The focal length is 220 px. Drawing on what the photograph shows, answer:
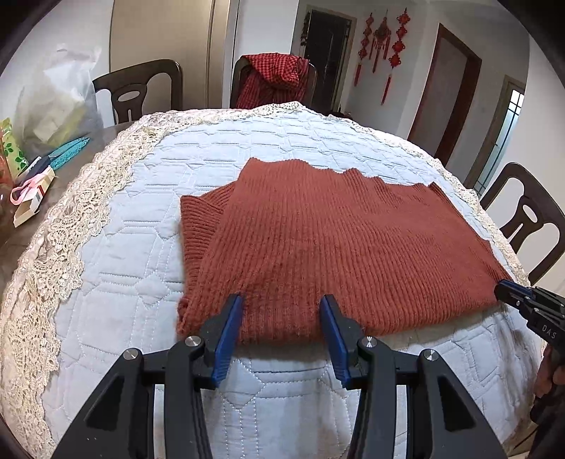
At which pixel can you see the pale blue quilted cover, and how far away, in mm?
(141, 275), 139 mm

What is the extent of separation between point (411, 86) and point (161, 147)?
96.36 inches

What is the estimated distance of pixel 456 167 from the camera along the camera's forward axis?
6.836 ft

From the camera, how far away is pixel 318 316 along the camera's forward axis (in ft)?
0.39

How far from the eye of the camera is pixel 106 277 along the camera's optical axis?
0.13 meters

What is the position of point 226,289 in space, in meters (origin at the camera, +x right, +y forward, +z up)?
(-0.031, 0.123, -0.027)

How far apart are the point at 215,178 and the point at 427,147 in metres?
3.19

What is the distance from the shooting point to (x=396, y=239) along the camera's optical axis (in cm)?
17.2

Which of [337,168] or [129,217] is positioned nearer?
[129,217]

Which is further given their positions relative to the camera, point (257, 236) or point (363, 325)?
point (257, 236)

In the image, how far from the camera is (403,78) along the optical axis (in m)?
1.56

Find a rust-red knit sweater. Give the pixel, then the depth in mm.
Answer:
(335, 240), 162 mm

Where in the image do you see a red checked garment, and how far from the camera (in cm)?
(275, 81), 75.4 cm

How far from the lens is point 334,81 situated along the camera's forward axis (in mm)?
2765

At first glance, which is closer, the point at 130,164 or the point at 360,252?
the point at 360,252

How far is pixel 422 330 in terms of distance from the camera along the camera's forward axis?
136 millimetres

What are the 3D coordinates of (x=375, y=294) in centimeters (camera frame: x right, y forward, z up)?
(6.4, 13.3, -3.4)

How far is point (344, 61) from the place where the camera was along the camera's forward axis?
2.42 metres

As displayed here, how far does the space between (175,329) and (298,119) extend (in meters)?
0.46

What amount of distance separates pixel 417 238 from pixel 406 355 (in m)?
0.14
